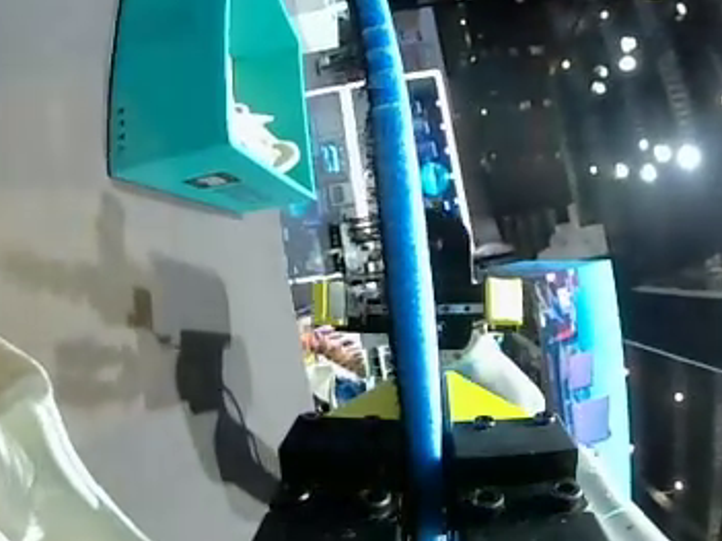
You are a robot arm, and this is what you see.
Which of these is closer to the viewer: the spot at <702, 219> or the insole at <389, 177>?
The insole at <389, 177>, I think.
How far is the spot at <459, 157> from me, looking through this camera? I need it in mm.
I'd say 6041 mm.
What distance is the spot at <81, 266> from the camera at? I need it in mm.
Estimated at 320 mm.
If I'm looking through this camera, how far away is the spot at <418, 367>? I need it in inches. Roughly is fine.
Roughly 3 in from the viewpoint.
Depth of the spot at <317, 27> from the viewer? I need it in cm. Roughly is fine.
It's 497 cm away.
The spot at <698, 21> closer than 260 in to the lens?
Yes.
